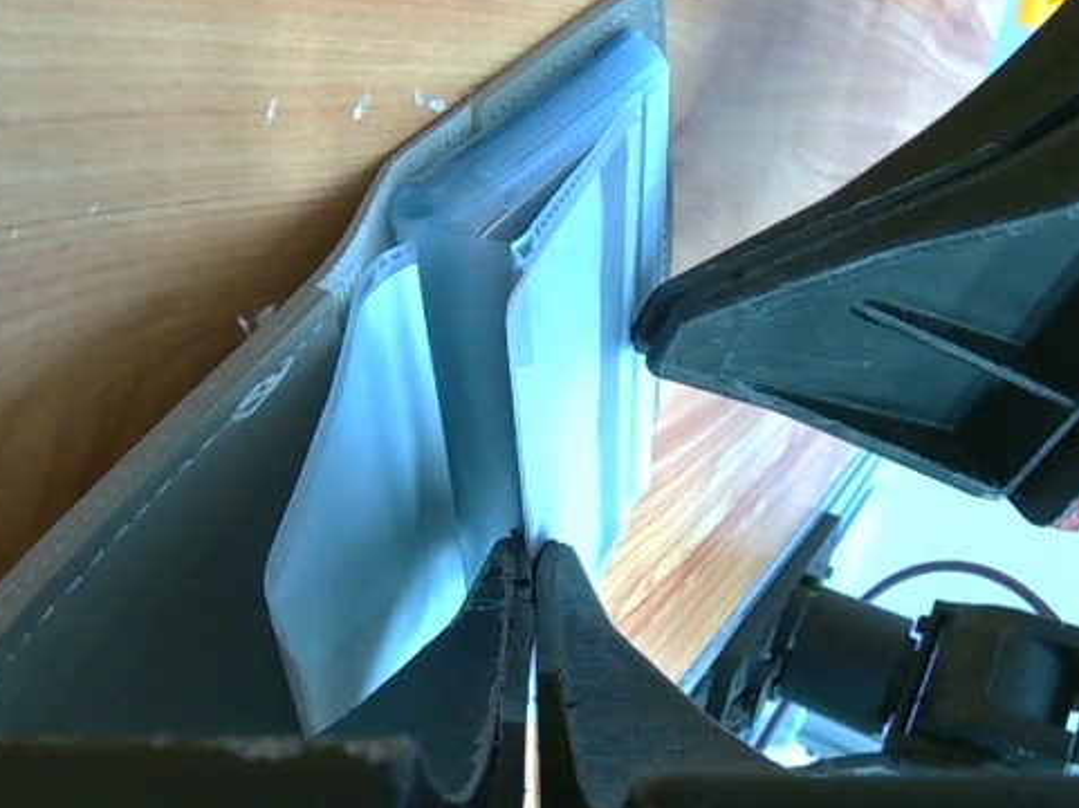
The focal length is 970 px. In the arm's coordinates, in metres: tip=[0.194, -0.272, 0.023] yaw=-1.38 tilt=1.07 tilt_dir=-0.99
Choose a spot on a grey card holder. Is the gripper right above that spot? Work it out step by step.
Grey card holder: pixel (115, 647)
Where the gripper would land: (421, 517)
Gap right in the picture ≈ -0.063 m
Gap up in the picture ≈ 0.027 m, after correcting for the viewing angle (in raw pixels, the point is below the landing spot)
Picture right, in the arm's axes = (cos(yaw), sin(yaw)) = (cos(-1.38), sin(-1.38)) = (0.190, -0.982)
Picture up, in the arm's axes = (-sin(yaw), cos(yaw)) = (0.982, 0.190)
Move = gap right × picture right + gap up × picture up = -0.063 × (0.190, -0.982) + 0.027 × (0.982, 0.190) = (0.015, 0.067) m
New position = tip + move = (0.194, -0.272) + (0.015, 0.067) = (0.209, -0.205) m
Length of the move = √(0.015² + 0.067²) = 0.069 m
Lined up (within 0.02 m)? 0.069 ≥ 0.02, so no
